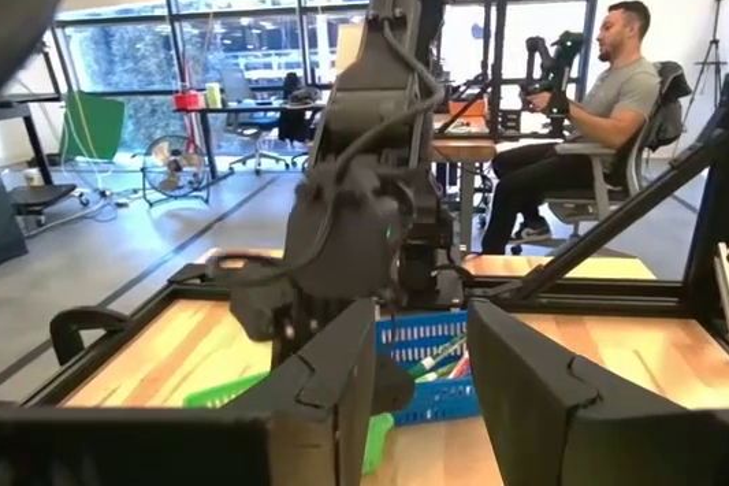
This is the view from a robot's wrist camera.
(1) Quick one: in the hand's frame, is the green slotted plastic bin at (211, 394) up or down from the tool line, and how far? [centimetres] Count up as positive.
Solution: -20.4
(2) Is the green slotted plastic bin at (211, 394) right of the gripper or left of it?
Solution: left
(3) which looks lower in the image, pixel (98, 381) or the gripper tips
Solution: pixel (98, 381)
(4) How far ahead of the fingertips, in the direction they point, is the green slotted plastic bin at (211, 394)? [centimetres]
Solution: 22.5
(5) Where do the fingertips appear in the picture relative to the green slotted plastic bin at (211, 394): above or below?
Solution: above
